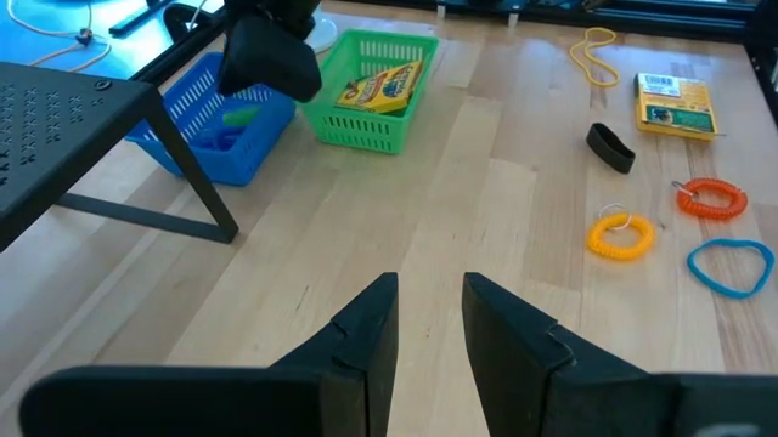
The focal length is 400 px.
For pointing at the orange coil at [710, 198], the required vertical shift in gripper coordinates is down.
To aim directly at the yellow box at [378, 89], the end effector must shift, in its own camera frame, up.
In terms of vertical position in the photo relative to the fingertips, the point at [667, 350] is further down.
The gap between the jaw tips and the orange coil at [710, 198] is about 377mm.
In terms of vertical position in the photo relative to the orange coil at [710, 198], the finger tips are further down.
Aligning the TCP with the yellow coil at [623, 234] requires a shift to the right.
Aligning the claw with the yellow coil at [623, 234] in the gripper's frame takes 186mm right and 69mm down.
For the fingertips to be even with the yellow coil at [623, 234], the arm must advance 215mm.
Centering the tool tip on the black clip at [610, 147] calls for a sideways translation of 203mm right.
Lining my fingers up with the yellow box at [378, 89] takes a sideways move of 26mm left.
